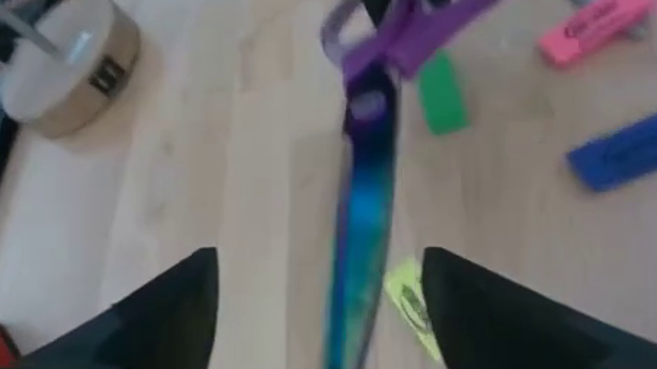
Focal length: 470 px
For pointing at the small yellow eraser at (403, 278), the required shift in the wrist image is down.
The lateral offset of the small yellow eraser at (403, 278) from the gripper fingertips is 0.05 m right.
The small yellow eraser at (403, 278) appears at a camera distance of 0.22 m.
